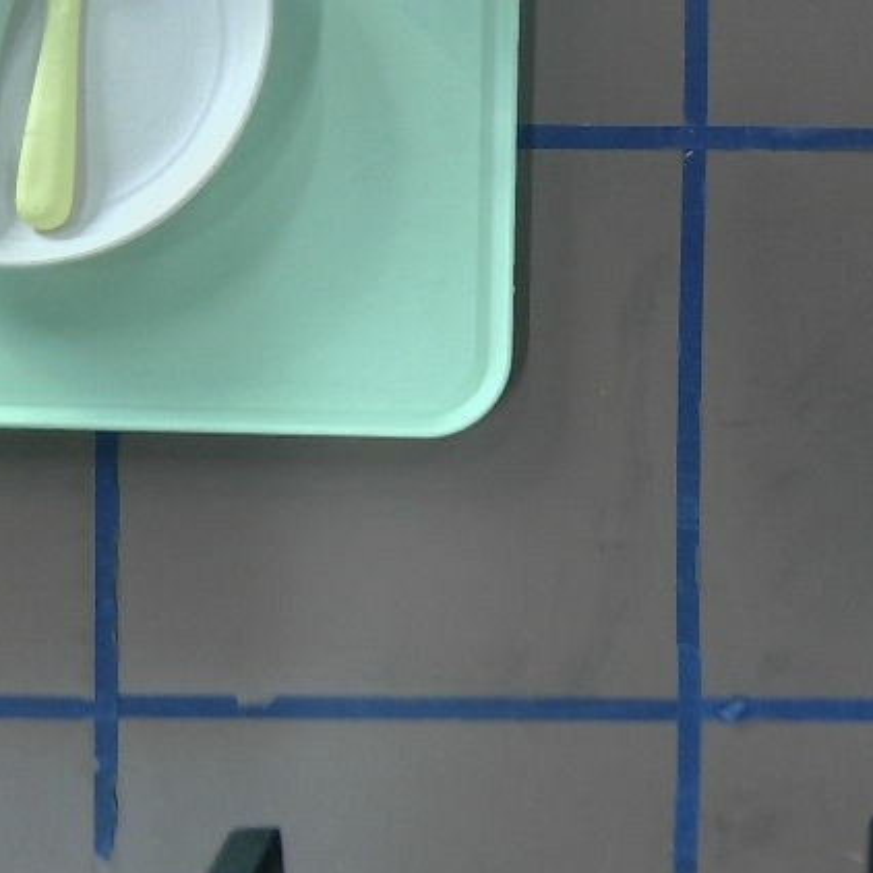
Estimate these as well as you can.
**Can you tell me if the white plate at <174, 67> is right or left of the tray at <325, 294> in this shot?**
left

**Given the white plate at <174, 67>, is the tray at <325, 294> down or up from it in the picture?**
down

